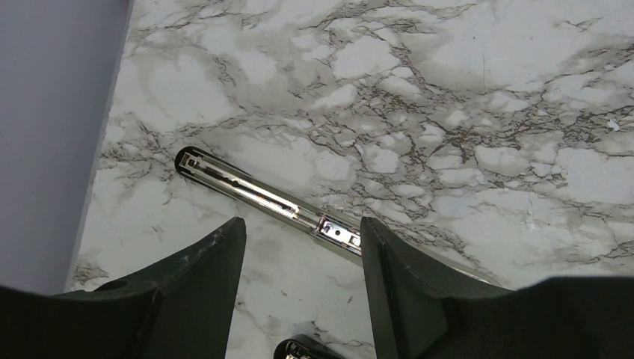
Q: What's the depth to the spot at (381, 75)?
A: The spot at (381, 75) is at a depth of 28.7 cm.
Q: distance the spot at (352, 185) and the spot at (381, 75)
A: Taking depth into account, the spot at (352, 185) and the spot at (381, 75) are 10.2 cm apart.
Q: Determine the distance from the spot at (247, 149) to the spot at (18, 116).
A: A string stretched from the spot at (247, 149) to the spot at (18, 116) would measure 21.8 cm.
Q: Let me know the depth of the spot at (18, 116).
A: From the viewpoint of this photo, the spot at (18, 116) is 30.1 cm away.
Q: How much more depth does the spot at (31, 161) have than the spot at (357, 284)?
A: Relative to the camera, the spot at (31, 161) is deeper than the spot at (357, 284) by 5.2 cm.
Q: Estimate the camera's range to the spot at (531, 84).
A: The spot at (531, 84) appears at a camera distance of 25.9 cm.
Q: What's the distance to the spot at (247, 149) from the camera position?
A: Looking through the camera, the spot at (247, 149) is about 30.1 cm away.
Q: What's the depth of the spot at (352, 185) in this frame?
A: The spot at (352, 185) sits 27.5 cm from the camera.
